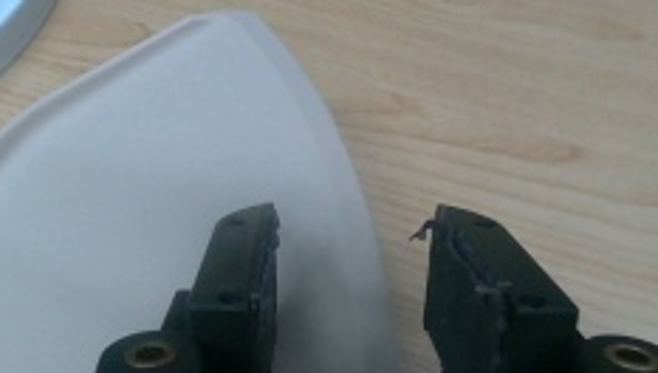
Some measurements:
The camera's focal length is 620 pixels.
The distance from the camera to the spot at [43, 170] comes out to 147 mm.
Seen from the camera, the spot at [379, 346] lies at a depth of 121 mm.
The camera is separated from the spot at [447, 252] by 92 mm.
